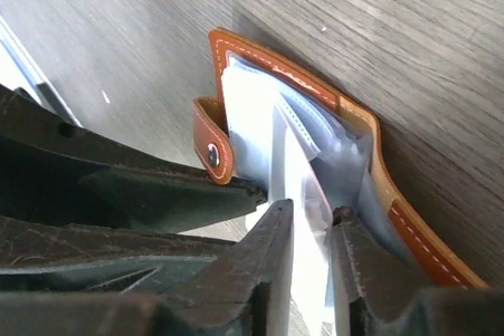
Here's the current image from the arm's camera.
Which way, and how far, should the hand shift sideways to be centered on the card holder located at (449, 271) (mm)? Tell me briefly.
Answer: Best guess: 35 mm to the right.
